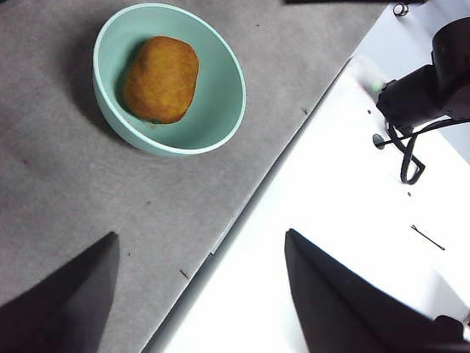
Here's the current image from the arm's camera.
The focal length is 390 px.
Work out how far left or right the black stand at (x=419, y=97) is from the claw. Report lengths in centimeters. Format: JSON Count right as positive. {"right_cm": 23.0}
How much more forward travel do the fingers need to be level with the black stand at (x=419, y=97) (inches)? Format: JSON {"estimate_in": 12.0}
